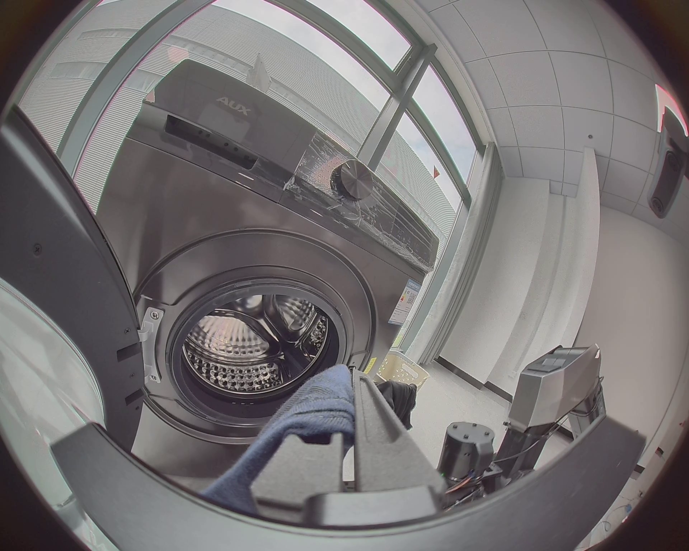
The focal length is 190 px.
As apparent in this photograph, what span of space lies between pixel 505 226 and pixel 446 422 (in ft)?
7.057

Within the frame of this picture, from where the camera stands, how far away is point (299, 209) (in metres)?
0.233

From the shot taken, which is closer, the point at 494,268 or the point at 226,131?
the point at 226,131

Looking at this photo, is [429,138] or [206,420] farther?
[429,138]

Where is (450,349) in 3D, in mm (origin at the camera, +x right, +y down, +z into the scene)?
(1258, 899, 1924)

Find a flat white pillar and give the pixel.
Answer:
[589,237]

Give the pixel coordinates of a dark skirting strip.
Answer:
(466,376)

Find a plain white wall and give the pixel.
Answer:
(639, 301)

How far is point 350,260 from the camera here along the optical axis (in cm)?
30.4

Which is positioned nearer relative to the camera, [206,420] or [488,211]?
[206,420]

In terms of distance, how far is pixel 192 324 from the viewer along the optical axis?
202 mm

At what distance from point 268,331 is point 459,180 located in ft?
6.598

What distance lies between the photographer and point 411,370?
2.852ft

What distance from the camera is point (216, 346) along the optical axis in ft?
1.535

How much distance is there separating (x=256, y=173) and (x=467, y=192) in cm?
216.0

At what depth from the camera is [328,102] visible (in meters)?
0.868

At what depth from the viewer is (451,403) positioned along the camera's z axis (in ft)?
4.159

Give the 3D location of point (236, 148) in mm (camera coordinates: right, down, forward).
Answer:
(-120, -140, 166)

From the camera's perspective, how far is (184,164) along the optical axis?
147mm

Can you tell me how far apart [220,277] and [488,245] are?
252.6 cm
